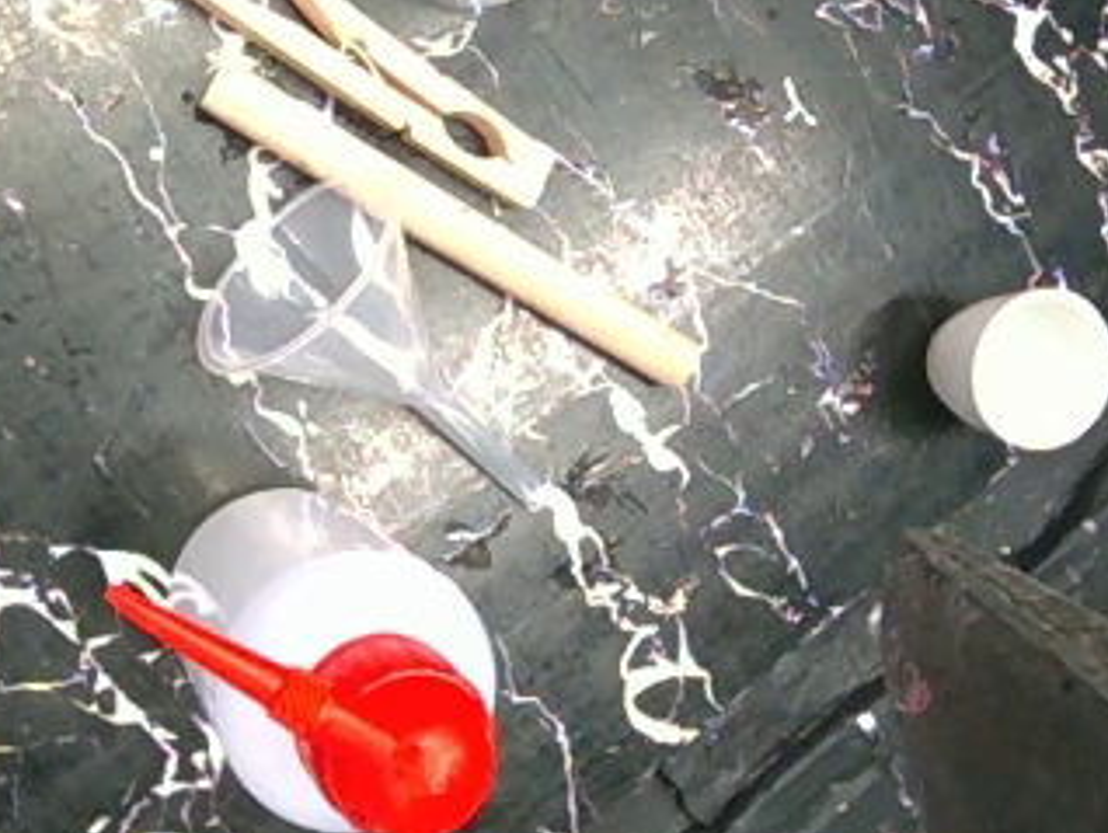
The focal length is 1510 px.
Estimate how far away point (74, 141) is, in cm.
37.7
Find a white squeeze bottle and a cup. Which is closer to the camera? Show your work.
White squeeze bottle: at (343, 670), depth ≈ 27.9 cm
Cup: at (1029, 346), depth ≈ 41.8 cm
Comparison: 27.9 < 41.8
Answer: white squeeze bottle
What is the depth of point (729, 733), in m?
0.443
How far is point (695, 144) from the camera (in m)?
0.426
